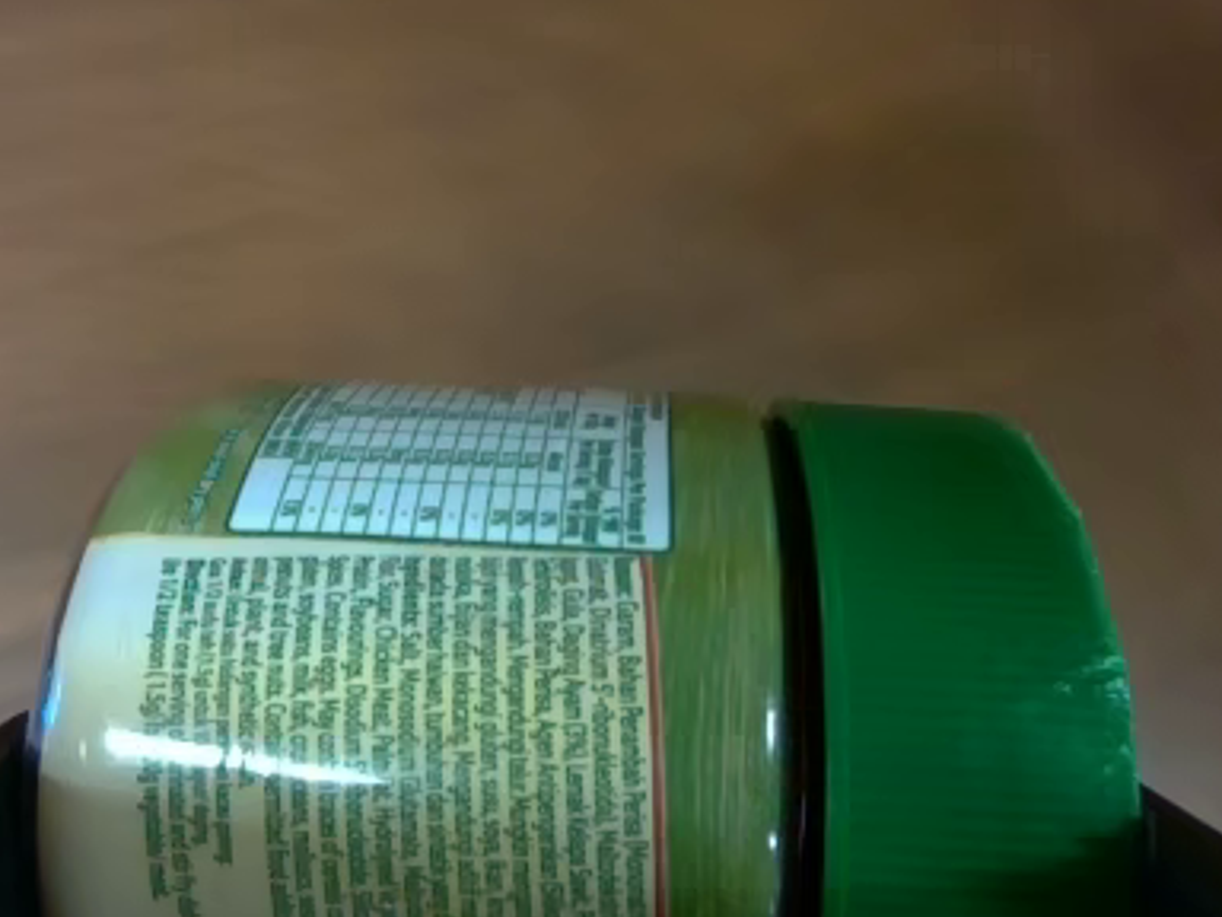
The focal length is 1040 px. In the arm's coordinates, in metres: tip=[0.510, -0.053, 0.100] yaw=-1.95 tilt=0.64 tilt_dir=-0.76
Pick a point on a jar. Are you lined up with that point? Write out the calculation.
Jar: at (545, 679)
Spot straight below the gripper: (377, 654)
Gap right in the image ≈ -0.006 m (measured in the arm's xy plane; from this camera angle, the point appears right of the landing spot)
Gap up in the image ≈ 0.010 m (measured in the arm's xy plane; from this camera angle, the point appears below the landing spot)
Image right, in the arm's axes = (cos(yaw), sin(yaw)) = (cos(-1.95), sin(-1.95)) = (-0.370, -0.929)
Image up, in the arm's axes = (-sin(yaw), cos(yaw)) = (0.929, -0.370)
Move = gap right · image right + gap up · image up = -0.006 · (-0.370, -0.929) + 0.010 · (0.929, -0.370) = (0.012, 0.002) m
Goal = tip + move = (0.510, -0.053) + (0.012, 0.002) = (0.522, -0.051) m
Length of the move = √(0.012² + 0.002²) = 0.012 m
Lined up (within 0.02 m)? 0.012 < 0.02, so yes
